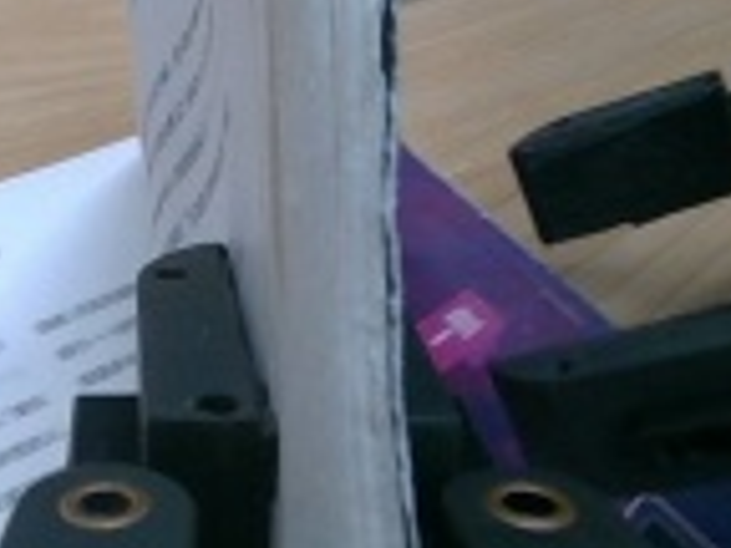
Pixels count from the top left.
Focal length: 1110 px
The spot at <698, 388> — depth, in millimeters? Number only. 163
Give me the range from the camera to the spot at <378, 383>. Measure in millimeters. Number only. 74
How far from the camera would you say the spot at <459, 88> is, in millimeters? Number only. 285
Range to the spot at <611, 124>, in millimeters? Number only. 226
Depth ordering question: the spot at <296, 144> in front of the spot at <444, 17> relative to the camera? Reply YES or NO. YES
